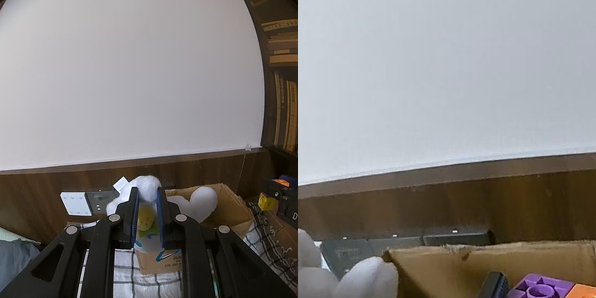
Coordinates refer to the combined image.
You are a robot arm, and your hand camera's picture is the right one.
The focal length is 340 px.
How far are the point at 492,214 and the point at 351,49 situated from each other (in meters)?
0.261

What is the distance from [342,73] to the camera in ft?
1.334

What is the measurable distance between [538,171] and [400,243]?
0.196 meters

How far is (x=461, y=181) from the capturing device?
0.363 m

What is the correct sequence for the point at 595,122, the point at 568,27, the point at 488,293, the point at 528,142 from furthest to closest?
the point at 528,142, the point at 595,122, the point at 568,27, the point at 488,293

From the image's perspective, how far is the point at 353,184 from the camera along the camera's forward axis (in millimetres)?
427

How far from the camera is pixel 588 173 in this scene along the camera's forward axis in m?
0.320

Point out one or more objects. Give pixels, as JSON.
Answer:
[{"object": "open cardboard box", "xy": [505, 271]}]

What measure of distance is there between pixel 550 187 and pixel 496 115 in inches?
3.97

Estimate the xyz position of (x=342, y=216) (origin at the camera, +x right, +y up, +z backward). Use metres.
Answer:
(-0.143, -0.082, -0.430)

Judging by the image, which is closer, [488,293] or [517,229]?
[488,293]

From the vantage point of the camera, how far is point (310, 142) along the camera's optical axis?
0.456 m

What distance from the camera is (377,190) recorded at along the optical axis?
0.398m

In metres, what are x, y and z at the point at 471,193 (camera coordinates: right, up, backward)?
(0.027, -0.048, -0.365)

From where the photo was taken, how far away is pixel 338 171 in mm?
459

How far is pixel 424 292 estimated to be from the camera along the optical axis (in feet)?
1.189

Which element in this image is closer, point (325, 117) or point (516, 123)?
point (516, 123)

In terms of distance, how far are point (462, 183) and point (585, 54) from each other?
0.189m
